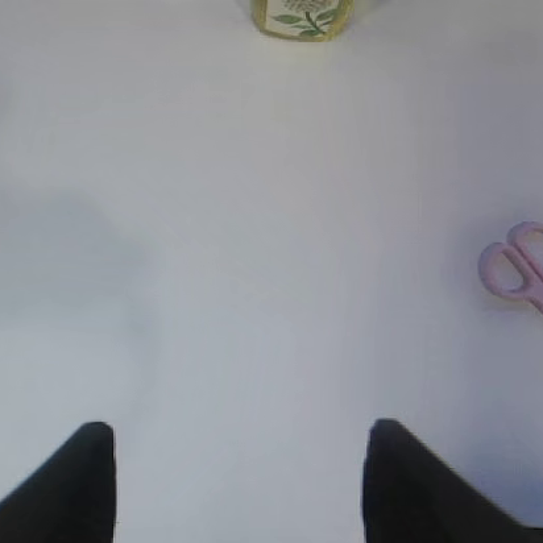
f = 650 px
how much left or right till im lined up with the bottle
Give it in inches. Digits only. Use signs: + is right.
+1.7

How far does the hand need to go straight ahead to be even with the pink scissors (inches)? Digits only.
10.4

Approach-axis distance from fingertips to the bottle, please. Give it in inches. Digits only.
12.1

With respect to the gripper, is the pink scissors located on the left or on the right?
right

